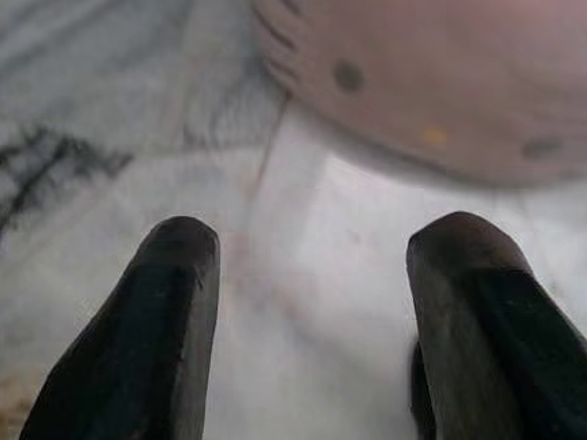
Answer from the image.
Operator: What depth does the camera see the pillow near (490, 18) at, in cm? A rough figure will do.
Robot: 41 cm or so.
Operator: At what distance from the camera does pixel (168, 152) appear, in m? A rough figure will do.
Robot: 0.65 m, roughly.
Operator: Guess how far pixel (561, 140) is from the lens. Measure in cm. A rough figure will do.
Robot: Pixel (561, 140) sits about 51 cm away.
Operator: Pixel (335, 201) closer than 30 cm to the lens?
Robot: No
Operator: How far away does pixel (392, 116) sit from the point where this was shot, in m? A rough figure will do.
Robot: Roughly 0.54 m.
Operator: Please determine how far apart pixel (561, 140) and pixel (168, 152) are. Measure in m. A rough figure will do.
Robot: The distance is about 0.41 m.
